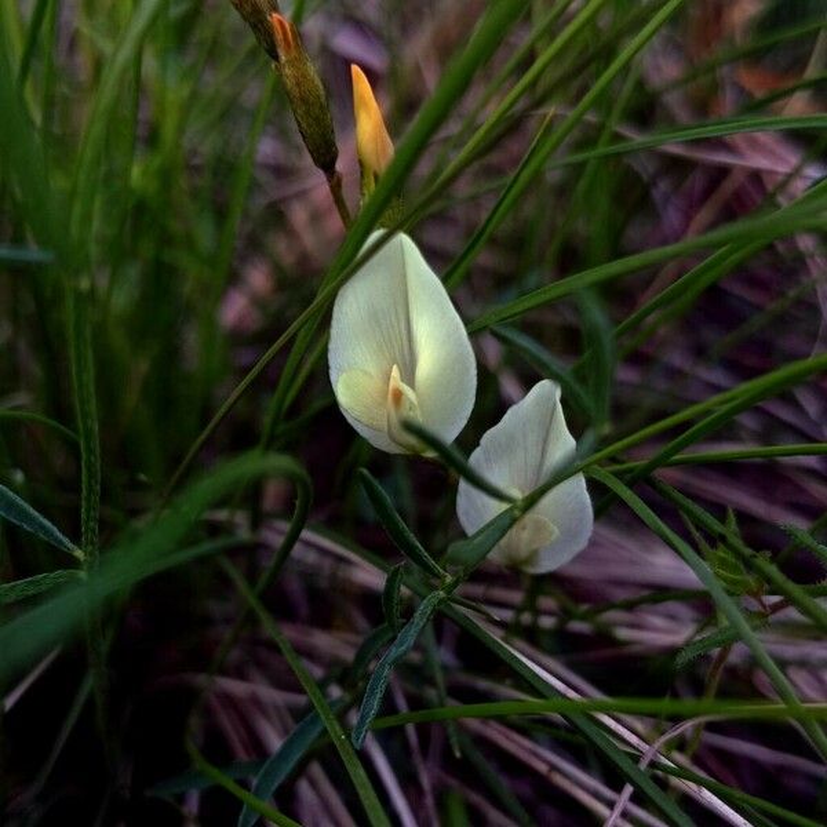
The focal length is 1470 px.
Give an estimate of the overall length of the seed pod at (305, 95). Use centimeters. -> ~1.9 cm
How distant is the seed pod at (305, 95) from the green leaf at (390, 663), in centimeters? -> ~6.2 cm
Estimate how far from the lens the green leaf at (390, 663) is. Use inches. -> ~6.0 in
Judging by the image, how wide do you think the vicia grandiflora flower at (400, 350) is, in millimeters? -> ~15 mm
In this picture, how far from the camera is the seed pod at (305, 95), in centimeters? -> ~16.0 cm
